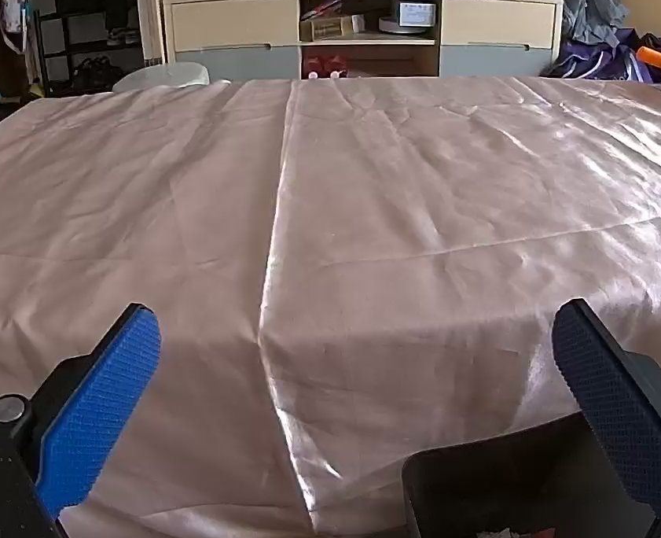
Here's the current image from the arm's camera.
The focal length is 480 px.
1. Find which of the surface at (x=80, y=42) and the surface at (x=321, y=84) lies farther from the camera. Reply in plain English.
Between the surface at (x=80, y=42) and the surface at (x=321, y=84), the greater distance from the camera belongs to the surface at (x=80, y=42).
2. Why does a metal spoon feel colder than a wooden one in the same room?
Metal conducts heat away from your hand faster than wood does.
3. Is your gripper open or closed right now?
It's open
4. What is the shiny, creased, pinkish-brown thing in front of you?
It's a cloth or sheet covering a wide, flat surface.
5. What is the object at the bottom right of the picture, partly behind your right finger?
A dark open bin
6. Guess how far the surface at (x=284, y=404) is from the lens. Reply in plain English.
Relative to the camera, the surface at (x=284, y=404) sits at a depth of 28.3 centimetres.
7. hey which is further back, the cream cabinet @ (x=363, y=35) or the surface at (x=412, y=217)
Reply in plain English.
Of the cream cabinet @ (x=363, y=35) and the surface at (x=412, y=217), the one with the larger depth is the cream cabinet @ (x=363, y=35).
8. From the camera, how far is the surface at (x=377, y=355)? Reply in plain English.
The camera sees the surface at (x=377, y=355) at a depth of 26.7 centimetres.
